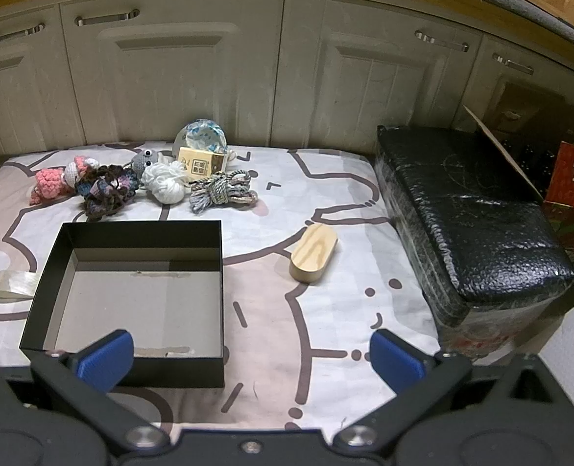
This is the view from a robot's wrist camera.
The black wrapped block @ (x=472, y=216) appears at a camera distance of 46.3cm.
The black wrapped block @ (x=472, y=216) and the white yarn ball @ (x=163, y=182) are 43.8cm apart.
In camera coordinates, the cream ribbon @ (x=14, y=287) has a depth of 36.1cm.
Measured point to point, the cream ribbon @ (x=14, y=287) and the open black box @ (x=133, y=228) are 18.2cm apart.
The small yellow box @ (x=197, y=162) has a depth from the camera of 53.7cm.
As the crow flies, the pink crochet doll @ (x=50, y=182) to the small yellow box @ (x=197, y=162) is 23.4cm.
The wooden oval case @ (x=313, y=253) has a depth from the camera of 45.4cm.
